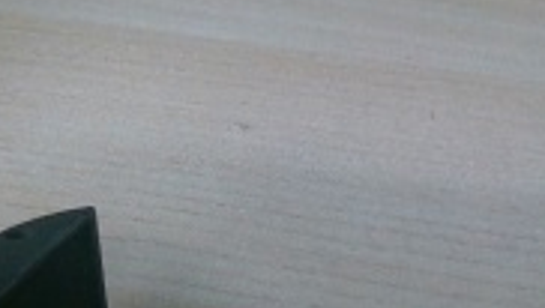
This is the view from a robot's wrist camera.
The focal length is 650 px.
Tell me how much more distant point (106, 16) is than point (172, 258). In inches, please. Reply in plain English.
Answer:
1.3 in, approximately.
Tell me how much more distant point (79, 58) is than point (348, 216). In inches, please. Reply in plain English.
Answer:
1.0 in, approximately.
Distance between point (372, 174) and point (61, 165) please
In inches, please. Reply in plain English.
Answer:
It's about 2.8 in.
